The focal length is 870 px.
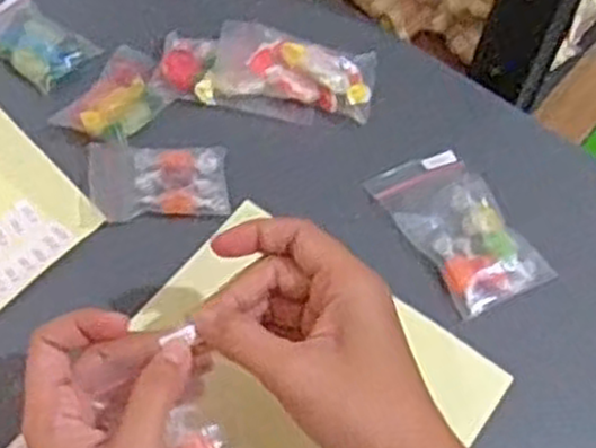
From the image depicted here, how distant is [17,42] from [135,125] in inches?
3.80

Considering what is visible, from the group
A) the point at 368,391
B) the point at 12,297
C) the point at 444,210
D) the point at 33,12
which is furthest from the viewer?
the point at 33,12

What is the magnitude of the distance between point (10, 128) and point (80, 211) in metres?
0.07

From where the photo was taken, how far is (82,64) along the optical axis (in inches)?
20.14

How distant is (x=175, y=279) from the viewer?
1.446ft

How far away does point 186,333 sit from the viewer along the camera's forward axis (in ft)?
1.16

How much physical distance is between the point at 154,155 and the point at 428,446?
0.749 ft

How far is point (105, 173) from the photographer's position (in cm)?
46.5

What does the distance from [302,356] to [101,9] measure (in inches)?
14.88

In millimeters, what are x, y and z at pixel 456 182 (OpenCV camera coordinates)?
(87, -23, 484)

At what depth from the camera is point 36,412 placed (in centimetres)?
33.2

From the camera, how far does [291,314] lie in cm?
36.7

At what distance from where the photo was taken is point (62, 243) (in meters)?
0.45

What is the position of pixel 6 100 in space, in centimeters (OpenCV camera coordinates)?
(-16.9, -7.1, 49.6)

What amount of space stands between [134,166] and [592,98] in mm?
888

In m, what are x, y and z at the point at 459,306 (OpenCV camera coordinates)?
(0.081, 0.042, 0.446)

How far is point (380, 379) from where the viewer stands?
0.33m

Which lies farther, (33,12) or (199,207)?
(33,12)

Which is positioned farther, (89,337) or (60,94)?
(60,94)

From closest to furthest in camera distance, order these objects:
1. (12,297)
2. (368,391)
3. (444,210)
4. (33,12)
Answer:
(368,391) → (12,297) → (444,210) → (33,12)

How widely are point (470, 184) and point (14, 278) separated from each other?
0.25 metres

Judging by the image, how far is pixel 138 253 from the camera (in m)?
0.45

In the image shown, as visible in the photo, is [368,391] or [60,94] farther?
[60,94]
